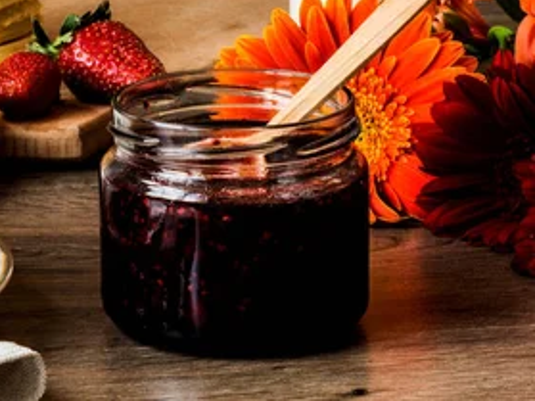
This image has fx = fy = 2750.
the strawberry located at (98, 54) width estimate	4.0 cm
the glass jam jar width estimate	9.2 cm
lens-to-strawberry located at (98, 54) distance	113.0 cm
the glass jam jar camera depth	86.7 cm
